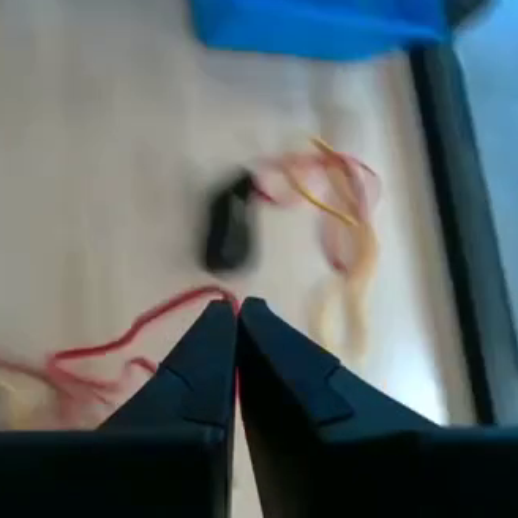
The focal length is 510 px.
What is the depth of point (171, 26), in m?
0.29
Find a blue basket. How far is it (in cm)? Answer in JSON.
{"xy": [305, 22], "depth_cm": 27.5}
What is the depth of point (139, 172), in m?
0.27
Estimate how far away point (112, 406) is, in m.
0.23
